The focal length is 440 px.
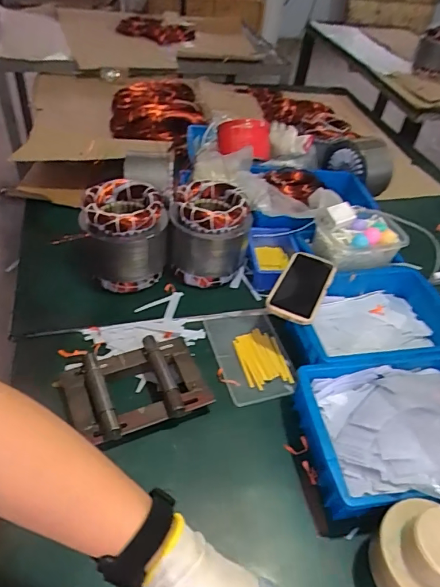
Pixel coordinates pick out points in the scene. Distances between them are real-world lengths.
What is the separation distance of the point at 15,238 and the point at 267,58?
1400 millimetres

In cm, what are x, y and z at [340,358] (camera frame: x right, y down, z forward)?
(18.1, 9.8, 65.7)

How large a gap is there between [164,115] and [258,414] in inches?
37.76

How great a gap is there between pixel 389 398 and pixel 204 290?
0.385 m

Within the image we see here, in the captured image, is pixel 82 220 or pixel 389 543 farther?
pixel 82 220

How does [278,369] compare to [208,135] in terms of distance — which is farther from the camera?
[208,135]

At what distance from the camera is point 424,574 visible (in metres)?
0.461

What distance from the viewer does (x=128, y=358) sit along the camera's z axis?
0.698 meters

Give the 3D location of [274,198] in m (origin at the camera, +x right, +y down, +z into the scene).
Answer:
(0.109, -0.191, 0.884)

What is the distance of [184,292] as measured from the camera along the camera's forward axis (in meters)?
0.847

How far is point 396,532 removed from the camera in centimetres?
49.1

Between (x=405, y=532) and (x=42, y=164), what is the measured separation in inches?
40.20

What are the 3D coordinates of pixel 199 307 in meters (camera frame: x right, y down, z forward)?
(-0.039, 0.026, 0.824)

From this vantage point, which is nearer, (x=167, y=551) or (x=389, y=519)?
(x=167, y=551)

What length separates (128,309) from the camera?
79.6cm

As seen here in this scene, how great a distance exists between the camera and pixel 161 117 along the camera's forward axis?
1284 millimetres

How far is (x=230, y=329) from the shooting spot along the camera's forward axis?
791 millimetres

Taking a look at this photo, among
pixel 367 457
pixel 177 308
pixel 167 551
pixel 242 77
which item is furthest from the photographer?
pixel 242 77

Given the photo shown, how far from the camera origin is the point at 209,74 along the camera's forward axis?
1.792 m

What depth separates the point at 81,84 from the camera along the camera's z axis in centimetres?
153.1

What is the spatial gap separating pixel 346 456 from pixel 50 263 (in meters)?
0.603

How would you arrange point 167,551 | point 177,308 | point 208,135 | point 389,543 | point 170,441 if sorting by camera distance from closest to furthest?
point 167,551 < point 389,543 < point 170,441 < point 177,308 < point 208,135

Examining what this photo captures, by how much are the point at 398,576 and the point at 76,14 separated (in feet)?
7.019
